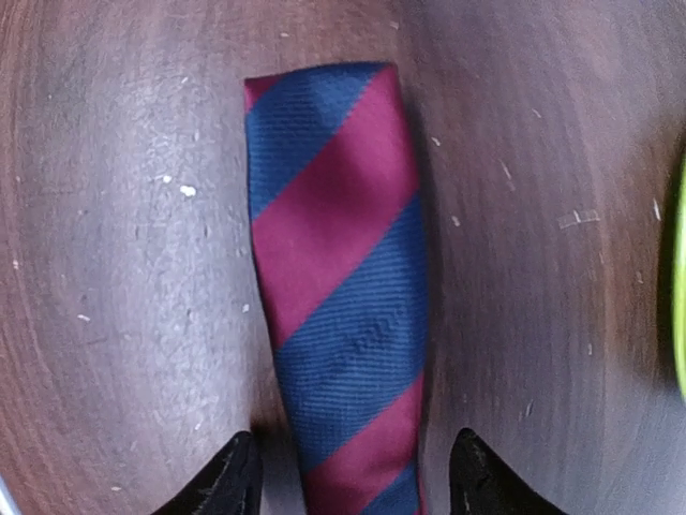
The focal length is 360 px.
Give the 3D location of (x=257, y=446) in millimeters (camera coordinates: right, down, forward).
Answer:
(-27, 57, 96)

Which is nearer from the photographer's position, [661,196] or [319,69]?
[319,69]

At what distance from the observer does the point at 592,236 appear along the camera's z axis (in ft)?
0.33

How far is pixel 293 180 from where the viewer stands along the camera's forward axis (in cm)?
7.1

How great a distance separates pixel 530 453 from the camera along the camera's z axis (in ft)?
0.34

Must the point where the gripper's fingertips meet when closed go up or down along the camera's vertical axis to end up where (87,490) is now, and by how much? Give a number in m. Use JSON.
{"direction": "down", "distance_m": 0.035}

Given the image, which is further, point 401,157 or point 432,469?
point 432,469

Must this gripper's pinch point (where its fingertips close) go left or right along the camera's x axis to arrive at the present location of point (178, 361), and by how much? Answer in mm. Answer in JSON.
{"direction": "left", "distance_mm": 50}

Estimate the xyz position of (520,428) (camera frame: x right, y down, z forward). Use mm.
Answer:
(58, 58, 104)

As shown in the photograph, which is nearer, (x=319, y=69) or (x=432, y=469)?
(x=319, y=69)

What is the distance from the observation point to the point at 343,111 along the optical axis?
72mm

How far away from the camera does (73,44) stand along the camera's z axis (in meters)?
0.08

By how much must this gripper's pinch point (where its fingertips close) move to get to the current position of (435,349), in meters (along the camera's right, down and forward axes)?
(0.023, -0.028, 0.007)

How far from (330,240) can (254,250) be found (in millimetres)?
16

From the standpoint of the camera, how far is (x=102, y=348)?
0.09 meters

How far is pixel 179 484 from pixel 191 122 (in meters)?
0.11

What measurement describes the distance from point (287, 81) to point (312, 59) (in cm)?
2.3

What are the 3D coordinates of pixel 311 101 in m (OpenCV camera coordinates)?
(-0.008, -0.033, 0.072)

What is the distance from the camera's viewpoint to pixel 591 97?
98 millimetres

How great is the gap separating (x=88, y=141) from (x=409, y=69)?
0.10 meters

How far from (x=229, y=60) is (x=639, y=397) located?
0.19m

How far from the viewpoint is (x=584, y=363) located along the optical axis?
10.4 cm

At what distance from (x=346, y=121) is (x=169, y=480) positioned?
120 mm

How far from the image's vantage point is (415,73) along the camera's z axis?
0.305 feet

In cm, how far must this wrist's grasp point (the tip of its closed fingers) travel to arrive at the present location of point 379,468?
1.1
